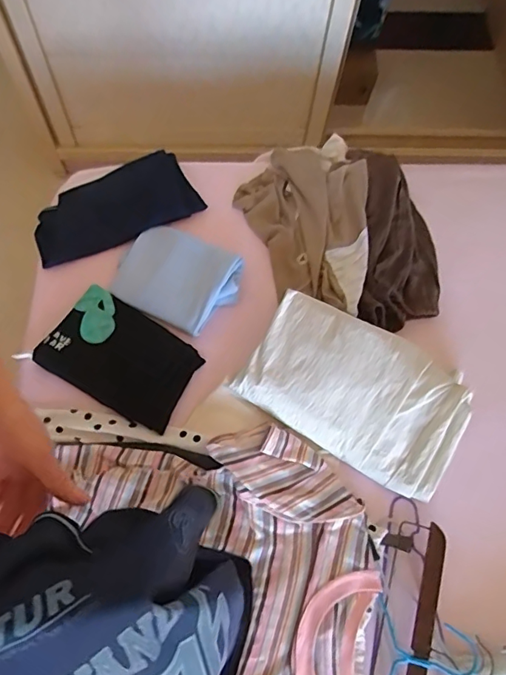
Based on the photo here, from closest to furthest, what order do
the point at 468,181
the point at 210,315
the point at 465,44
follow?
the point at 210,315 < the point at 468,181 < the point at 465,44

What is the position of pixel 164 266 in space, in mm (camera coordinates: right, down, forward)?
(-158, -123, 848)

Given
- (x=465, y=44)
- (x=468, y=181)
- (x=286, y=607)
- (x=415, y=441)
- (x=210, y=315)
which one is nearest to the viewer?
(x=286, y=607)

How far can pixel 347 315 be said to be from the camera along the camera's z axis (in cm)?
78.2

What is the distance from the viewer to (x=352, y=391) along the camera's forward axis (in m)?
0.74

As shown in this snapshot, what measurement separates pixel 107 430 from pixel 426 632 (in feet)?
1.74

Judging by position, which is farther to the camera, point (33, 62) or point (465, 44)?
point (465, 44)

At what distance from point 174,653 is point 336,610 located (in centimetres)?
42.3

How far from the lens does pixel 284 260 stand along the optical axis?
0.89m

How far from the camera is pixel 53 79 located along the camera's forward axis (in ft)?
4.07

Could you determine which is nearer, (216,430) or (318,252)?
(216,430)

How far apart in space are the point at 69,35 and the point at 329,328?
38.84 inches

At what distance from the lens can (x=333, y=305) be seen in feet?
2.71

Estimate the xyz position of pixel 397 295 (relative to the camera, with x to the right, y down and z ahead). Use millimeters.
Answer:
(239, -67, 830)

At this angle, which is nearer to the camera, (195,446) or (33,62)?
(195,446)

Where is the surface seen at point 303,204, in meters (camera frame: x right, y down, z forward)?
(0.092, -0.246, 0.928)

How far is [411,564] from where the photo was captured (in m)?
0.69

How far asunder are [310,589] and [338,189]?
26.59 inches

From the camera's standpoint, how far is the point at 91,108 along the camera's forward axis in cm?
136.5

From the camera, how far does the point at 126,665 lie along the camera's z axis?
0.857 feet

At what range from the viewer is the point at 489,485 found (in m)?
0.81

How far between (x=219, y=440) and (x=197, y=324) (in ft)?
0.66

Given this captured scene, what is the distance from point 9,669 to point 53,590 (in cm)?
3.9
